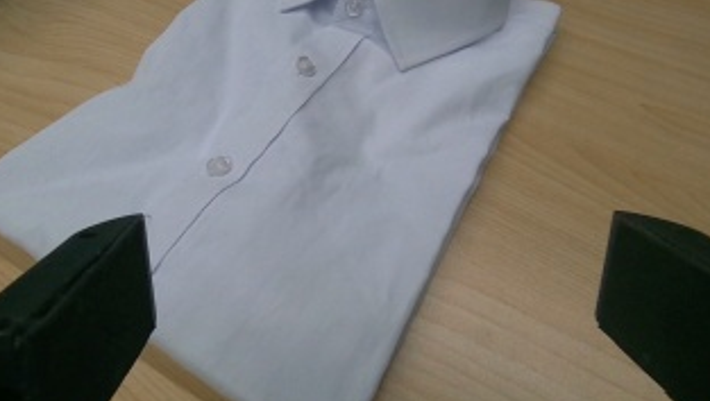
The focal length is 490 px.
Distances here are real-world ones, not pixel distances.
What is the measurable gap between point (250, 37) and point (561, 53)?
19.5cm

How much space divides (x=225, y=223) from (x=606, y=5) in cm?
31.1

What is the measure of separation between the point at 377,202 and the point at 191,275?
0.088 m

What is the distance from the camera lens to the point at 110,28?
0.315 meters

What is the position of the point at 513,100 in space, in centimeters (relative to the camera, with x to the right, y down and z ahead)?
(8.7, -5.5, 27.6)

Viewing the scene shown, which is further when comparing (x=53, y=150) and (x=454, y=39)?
(x=454, y=39)

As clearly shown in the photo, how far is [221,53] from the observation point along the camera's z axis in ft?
0.902

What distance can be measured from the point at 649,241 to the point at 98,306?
0.085m

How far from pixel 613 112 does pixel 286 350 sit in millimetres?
230

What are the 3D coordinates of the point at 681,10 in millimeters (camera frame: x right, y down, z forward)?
(227, -133, 354)

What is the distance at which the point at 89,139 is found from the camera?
0.777ft

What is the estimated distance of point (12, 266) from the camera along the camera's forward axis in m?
0.212

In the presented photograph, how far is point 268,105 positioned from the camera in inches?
9.68

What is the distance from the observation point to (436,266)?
223 mm

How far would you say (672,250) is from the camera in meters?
0.077

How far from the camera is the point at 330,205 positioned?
0.221 metres

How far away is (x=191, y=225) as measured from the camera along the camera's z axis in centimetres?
20.2

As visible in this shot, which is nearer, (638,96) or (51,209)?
(51,209)

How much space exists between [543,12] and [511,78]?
0.071m

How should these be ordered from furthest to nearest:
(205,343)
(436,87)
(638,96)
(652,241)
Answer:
(638,96)
(436,87)
(205,343)
(652,241)

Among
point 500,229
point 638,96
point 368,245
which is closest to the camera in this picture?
point 368,245

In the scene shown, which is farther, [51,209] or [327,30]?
[327,30]

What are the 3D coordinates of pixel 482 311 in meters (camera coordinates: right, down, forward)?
(0.054, 0.047, 0.214)
